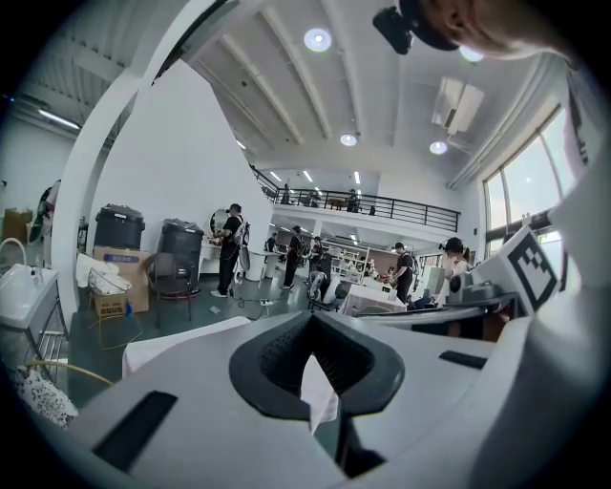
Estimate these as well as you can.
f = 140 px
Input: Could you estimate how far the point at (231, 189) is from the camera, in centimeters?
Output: 275.6
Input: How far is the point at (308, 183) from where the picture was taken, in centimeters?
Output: 854.5
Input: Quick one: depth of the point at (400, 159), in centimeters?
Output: 484.1
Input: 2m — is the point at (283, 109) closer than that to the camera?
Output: no
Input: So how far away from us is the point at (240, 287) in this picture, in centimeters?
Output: 271.9
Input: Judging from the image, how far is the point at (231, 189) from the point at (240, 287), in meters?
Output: 2.050
